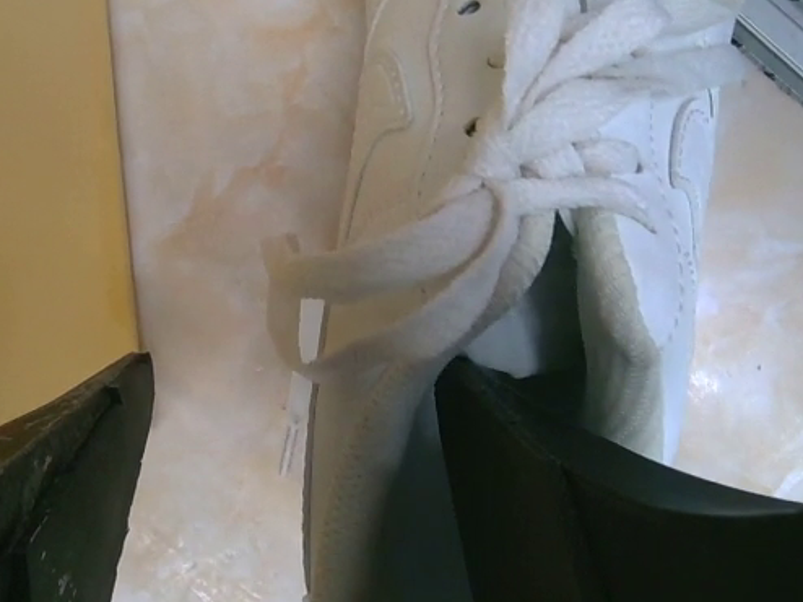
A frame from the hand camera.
forward reach from the gripper tips to the off-white shoe at [548, 52]:
0.9 inches
the off-white shoe at [548, 52] lateral offset from jaws:
1.8 inches to the right
